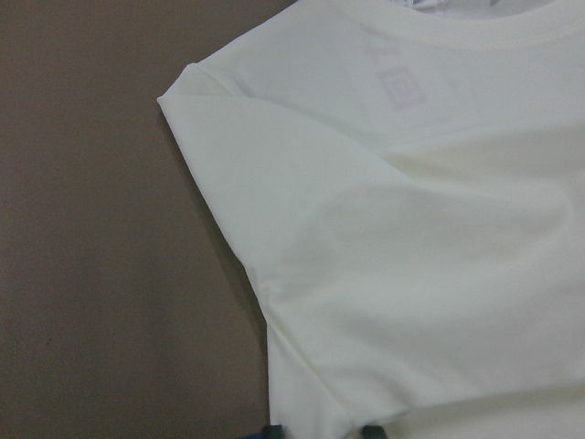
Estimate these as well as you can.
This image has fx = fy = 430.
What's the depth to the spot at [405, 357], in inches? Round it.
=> Around 7 in.
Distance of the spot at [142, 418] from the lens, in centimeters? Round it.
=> Around 18 cm.
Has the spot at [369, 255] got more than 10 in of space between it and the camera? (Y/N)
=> N.
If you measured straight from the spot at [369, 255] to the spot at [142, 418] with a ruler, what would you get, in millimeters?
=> Around 119 mm.
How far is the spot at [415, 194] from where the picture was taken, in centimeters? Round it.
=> Around 21 cm.
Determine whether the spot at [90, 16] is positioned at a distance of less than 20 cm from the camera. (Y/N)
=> N.
